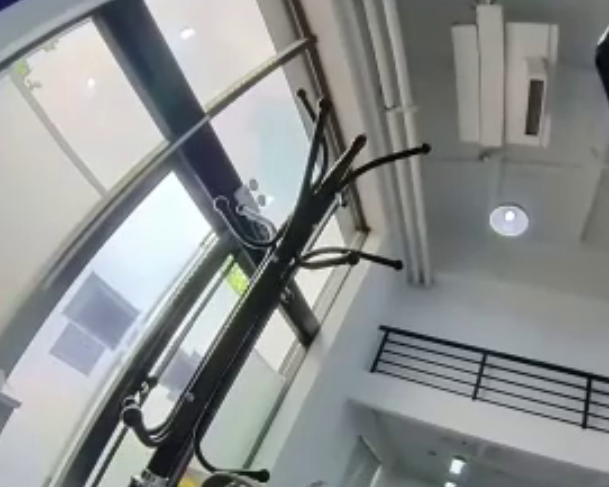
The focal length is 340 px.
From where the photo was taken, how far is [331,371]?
373.9 cm

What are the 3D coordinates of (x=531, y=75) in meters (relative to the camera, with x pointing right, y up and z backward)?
(2.035, 1.684, -2.768)

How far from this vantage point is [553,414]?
10.605 feet

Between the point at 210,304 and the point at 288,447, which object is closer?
the point at 210,304

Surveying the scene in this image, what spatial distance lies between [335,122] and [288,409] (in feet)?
10.668

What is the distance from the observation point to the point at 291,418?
3.169 m

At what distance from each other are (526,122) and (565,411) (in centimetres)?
347.3

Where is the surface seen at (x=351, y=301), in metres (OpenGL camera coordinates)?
(0.570, -0.697, -4.041)

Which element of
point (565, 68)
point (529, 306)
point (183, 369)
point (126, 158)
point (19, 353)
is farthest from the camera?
point (529, 306)

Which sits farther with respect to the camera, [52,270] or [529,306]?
[529,306]

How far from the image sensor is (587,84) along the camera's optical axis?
3360mm

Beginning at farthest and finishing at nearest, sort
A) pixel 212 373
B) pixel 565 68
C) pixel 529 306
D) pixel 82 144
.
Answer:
1. pixel 529 306
2. pixel 565 68
3. pixel 82 144
4. pixel 212 373

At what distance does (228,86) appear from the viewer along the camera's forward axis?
268.7cm

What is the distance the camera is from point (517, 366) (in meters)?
3.814

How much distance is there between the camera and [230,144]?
2.747 meters

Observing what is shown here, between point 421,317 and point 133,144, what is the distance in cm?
437.4

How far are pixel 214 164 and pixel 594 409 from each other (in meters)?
5.006

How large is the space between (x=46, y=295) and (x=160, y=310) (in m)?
0.779

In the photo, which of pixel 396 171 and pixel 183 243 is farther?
pixel 396 171

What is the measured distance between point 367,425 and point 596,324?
154.89 inches

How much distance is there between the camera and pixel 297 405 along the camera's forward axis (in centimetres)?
326.0

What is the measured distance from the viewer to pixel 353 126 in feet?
12.829

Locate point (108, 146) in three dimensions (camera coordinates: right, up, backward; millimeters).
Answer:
(-1128, 600, -1903)
